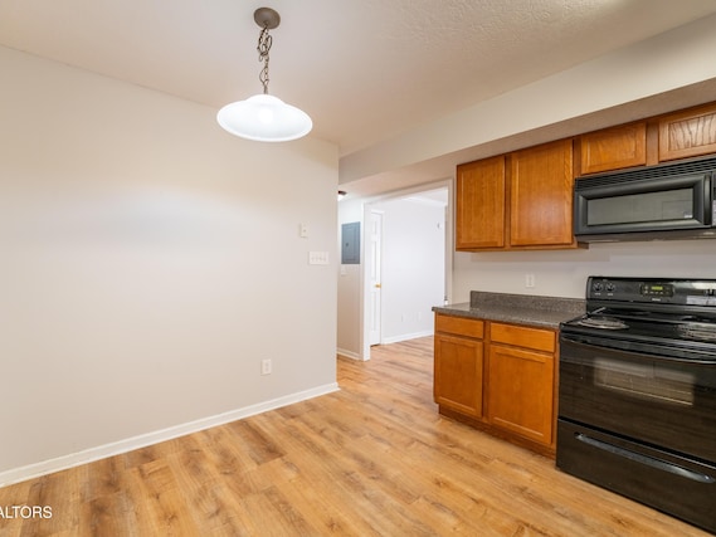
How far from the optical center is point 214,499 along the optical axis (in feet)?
5.85

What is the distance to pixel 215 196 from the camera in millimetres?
2609

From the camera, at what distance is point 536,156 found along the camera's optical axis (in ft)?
8.41

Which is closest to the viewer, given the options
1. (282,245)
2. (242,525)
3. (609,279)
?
(242,525)

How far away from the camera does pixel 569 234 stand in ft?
7.94

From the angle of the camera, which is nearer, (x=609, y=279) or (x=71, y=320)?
(x=71, y=320)

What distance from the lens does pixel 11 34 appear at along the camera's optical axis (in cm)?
172

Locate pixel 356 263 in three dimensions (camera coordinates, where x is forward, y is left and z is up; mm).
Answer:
(4583, 31, 67)

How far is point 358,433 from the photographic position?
2550mm

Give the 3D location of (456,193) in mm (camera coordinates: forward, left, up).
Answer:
(3067, -858, 667)

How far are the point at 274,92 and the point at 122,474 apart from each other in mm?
2616

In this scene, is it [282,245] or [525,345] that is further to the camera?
[282,245]

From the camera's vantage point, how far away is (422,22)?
1725 millimetres

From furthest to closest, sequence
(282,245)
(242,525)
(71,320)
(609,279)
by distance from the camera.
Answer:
(282,245), (609,279), (71,320), (242,525)

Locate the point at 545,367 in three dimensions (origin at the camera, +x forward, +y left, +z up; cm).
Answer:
(227, -120, -64)

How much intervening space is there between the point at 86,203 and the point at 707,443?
3.62 m

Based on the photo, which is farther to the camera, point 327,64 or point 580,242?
point 580,242

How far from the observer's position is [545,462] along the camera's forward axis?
224 centimetres

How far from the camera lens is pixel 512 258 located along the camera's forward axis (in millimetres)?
2976

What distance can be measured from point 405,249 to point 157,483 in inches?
178

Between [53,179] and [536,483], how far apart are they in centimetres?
336

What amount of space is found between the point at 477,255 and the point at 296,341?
1.85 m

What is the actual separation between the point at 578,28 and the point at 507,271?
1749 millimetres
